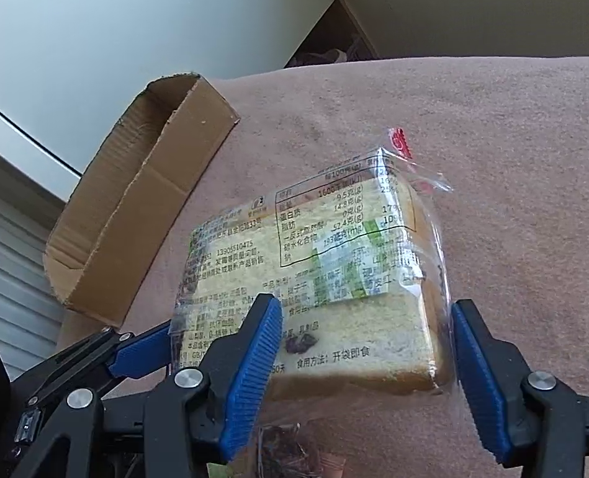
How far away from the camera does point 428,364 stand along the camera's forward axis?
3.49 inches

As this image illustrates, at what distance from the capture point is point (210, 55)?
537 millimetres

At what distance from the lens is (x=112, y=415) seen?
0.074 m

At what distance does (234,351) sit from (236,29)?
0.593m

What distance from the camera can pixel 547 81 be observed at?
7.41 inches

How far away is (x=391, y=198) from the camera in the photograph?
0.374ft

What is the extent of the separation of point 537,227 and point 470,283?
45 mm

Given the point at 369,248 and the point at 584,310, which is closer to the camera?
the point at 369,248

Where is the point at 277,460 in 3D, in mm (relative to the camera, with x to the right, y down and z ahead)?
(-12, 108, 165)

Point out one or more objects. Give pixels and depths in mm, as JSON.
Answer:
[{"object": "bread", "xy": [332, 275], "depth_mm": 113}]

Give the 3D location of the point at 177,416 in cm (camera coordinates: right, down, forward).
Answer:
(-2.5, 3.6, 6.9)

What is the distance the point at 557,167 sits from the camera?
0.546 feet

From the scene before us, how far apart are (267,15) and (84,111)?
352 mm

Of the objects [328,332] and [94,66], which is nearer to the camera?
[328,332]

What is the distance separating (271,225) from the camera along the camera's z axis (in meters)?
0.142

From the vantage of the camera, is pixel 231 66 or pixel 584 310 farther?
pixel 231 66

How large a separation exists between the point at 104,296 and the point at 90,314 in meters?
0.022

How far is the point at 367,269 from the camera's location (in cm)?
10.7
